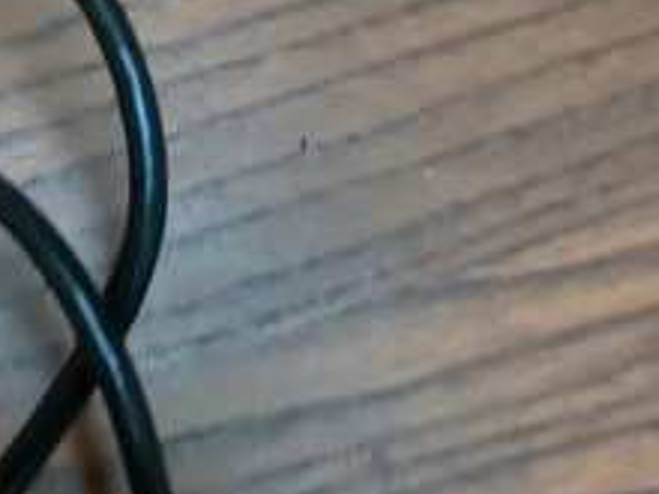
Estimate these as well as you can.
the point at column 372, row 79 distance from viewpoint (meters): 0.154
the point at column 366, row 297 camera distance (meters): 0.145
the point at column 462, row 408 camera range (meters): 0.145
